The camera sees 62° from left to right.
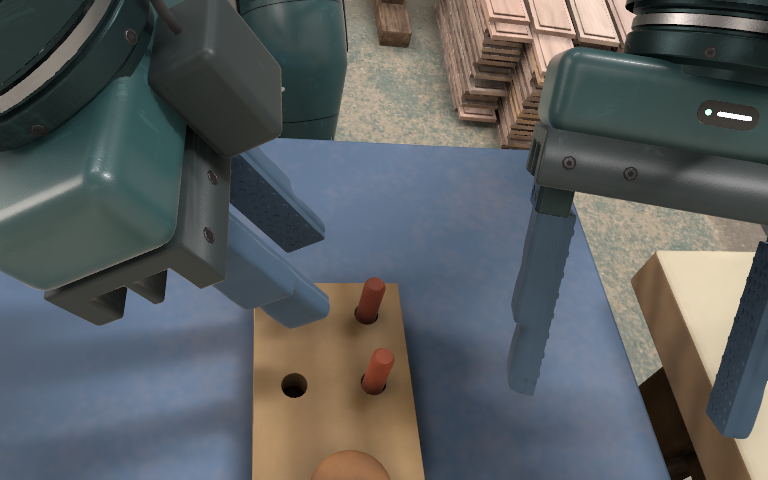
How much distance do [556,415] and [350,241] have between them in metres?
0.143

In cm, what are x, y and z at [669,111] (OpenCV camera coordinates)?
(9.4, -4.2, 21.1)

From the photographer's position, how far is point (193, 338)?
1.028ft

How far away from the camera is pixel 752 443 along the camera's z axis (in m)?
0.288

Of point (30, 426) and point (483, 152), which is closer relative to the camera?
point (30, 426)

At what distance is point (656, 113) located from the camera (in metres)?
0.212

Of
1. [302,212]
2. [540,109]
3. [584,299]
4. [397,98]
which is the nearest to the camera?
[540,109]

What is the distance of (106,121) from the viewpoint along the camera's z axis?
15.3 cm

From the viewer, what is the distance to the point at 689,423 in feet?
1.046

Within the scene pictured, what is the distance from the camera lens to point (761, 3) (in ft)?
0.627

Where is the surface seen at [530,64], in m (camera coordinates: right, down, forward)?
(0.319, -0.383, 1.401)

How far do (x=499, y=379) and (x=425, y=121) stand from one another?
1.281 meters

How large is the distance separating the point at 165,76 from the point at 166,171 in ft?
0.083

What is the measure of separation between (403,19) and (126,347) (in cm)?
154.5

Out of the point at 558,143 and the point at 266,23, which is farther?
the point at 266,23

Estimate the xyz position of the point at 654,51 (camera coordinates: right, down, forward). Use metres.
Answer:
(0.090, -0.063, 0.213)

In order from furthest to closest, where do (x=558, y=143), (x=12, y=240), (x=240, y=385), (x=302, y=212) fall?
(x=240, y=385) > (x=302, y=212) > (x=558, y=143) > (x=12, y=240)

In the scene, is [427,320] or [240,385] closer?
[240,385]

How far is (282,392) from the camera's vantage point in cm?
28.4

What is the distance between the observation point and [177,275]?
1.089 ft

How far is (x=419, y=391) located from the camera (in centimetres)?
31.8

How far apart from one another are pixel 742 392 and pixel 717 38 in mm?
132

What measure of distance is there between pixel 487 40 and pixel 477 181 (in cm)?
109.4
